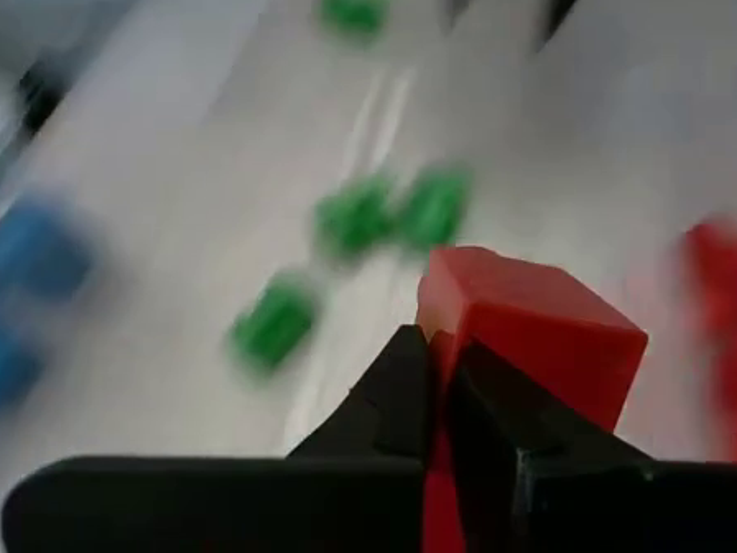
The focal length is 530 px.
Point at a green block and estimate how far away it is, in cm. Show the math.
Location: (270, 329)
Edges: (246, 356), (307, 287)
Span in pixels = √((307 - 246)² + (356 - 287)²) = 92 px
True span ≈ 6.0 cm
Depth = focal length · true span / span in pixels = 530 · 6.0 / 92 = 34.6 cm
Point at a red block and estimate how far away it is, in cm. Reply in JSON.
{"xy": [573, 364], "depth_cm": 9.5}
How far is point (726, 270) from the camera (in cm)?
35.3
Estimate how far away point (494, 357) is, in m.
0.088
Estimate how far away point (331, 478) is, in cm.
3.6
